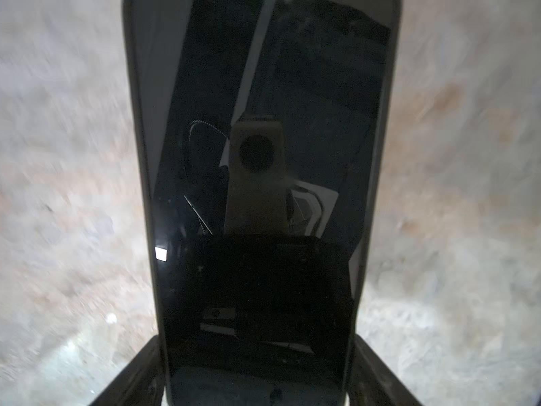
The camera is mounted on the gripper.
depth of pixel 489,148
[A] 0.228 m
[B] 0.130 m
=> [B] 0.130 m
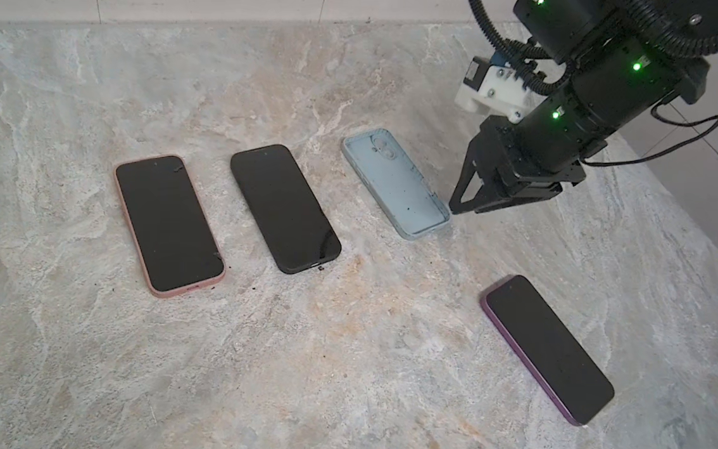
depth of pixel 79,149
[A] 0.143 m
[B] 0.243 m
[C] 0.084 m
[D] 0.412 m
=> [D] 0.412 m
